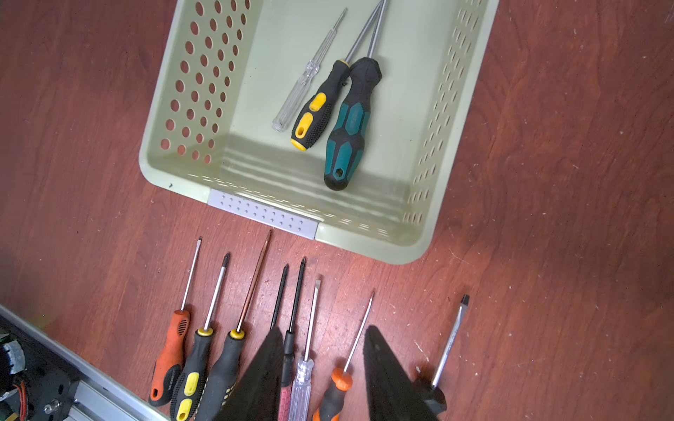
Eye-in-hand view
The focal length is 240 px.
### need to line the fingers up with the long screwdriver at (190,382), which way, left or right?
Left

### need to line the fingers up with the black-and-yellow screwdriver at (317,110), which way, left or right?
Left

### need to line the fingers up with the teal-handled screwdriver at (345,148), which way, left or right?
Right

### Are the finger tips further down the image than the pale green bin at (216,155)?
Yes

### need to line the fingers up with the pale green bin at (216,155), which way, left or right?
Left

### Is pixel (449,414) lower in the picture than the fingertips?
Yes

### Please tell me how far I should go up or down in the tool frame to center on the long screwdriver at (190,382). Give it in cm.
Down 15.4cm

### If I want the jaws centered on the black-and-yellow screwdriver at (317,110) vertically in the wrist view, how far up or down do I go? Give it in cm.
Up 6.7cm

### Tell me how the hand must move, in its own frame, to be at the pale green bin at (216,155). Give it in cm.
Left 11.8cm, up 2.4cm and forward 17.8cm

